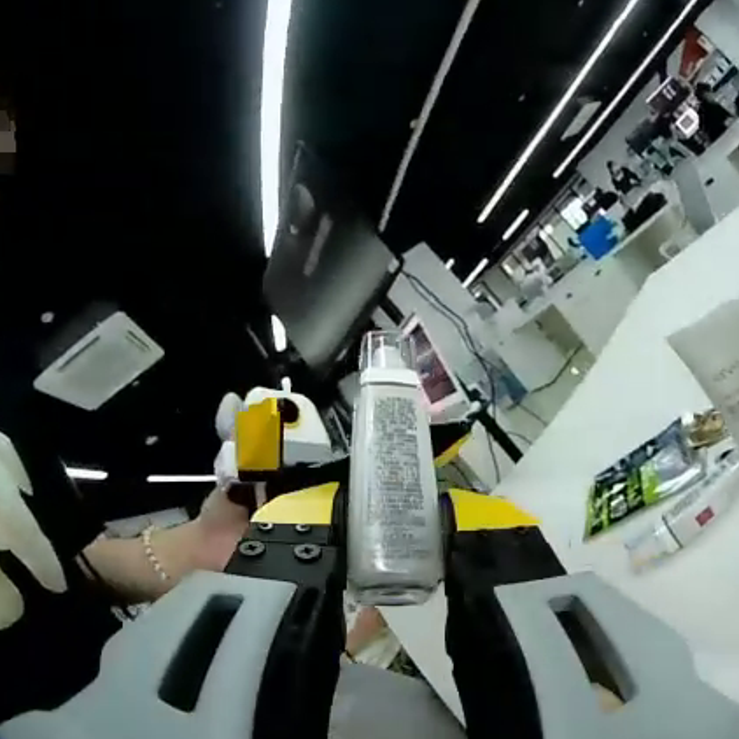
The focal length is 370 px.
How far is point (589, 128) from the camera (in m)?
4.817
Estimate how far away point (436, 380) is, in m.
0.837
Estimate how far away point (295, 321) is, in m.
1.076
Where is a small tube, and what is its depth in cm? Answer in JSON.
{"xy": [683, 520], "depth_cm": 19.4}
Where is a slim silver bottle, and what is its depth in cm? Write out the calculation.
Position in the image: (389, 459)
Opposite edges: (349, 468), (433, 468)
Size in pixels = 433 - 349 = 84 px
True size ≈ 2.6 cm
Distance = focal length × true size / size in pixels = 370 × 2.6 / 84 = 11.5 cm
